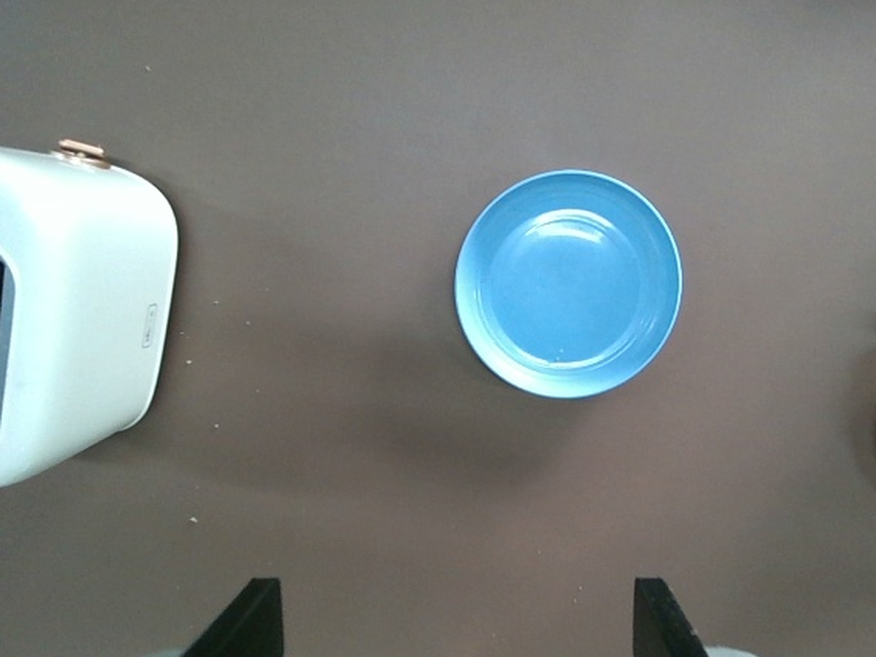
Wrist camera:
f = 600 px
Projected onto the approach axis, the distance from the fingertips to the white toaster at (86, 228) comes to 9.4 inches.
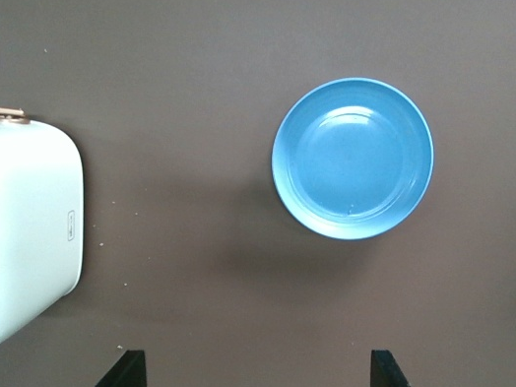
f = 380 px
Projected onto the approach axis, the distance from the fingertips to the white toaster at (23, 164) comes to 8.5 inches.
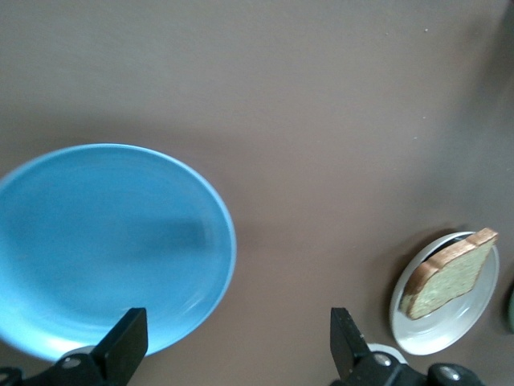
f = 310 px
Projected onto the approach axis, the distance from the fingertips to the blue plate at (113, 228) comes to 4.1 inches.
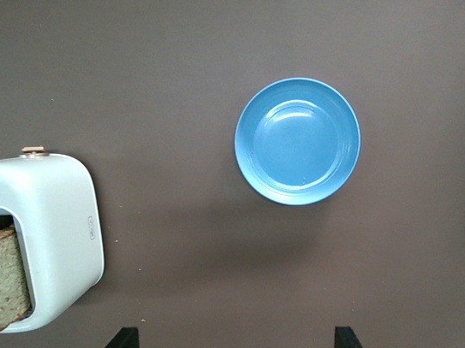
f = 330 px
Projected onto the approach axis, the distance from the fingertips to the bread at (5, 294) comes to 9.0 inches.
